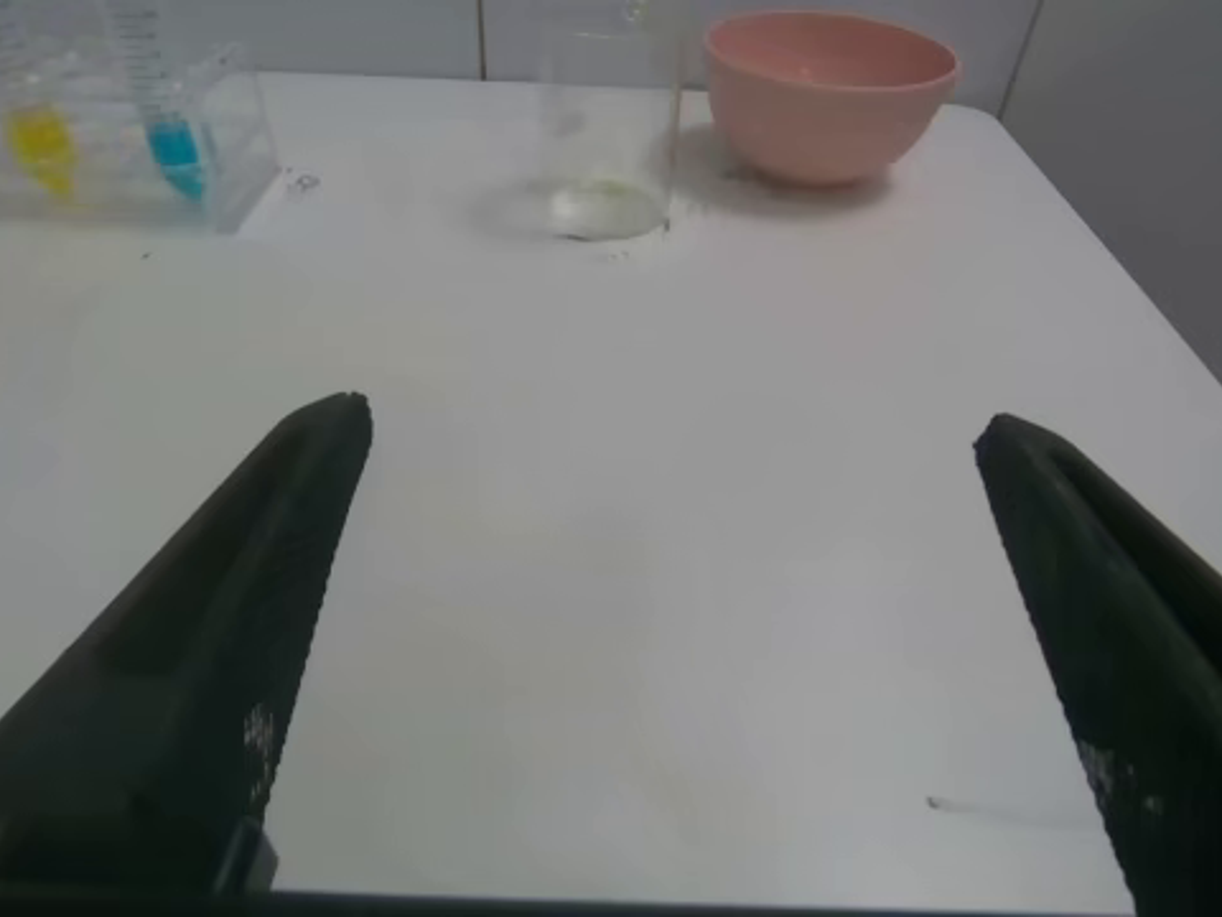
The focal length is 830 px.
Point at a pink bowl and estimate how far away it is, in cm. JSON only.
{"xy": [849, 123], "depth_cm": 44.3}
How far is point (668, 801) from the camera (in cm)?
22.1
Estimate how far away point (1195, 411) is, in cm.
35.5
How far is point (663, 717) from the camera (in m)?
0.239
